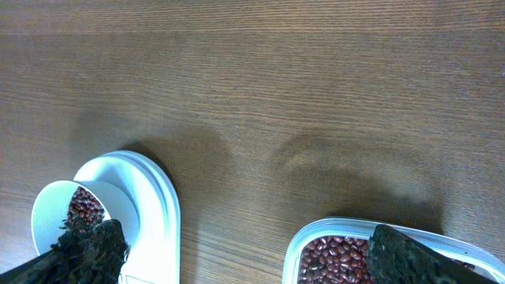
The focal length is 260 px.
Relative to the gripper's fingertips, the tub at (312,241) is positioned 5.0 centimeters to the right, 8.8 centimeters down and 8.4 centimeters forward.
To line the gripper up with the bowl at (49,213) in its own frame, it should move 23.3 centimeters to the left and 12.6 centimeters down.
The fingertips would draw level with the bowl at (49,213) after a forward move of 15.8 centimeters.
